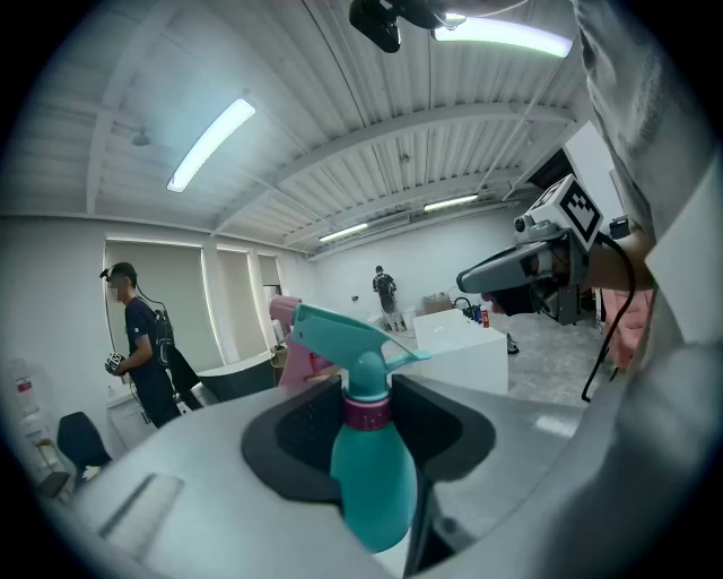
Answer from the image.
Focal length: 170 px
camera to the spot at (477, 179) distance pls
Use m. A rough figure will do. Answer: about 2.52 m
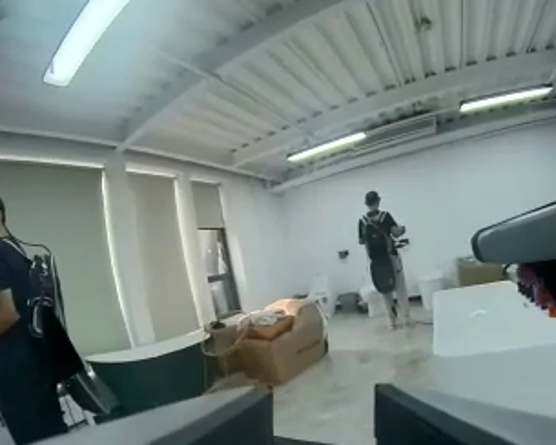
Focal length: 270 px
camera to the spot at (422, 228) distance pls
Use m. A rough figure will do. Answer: about 3.99 m
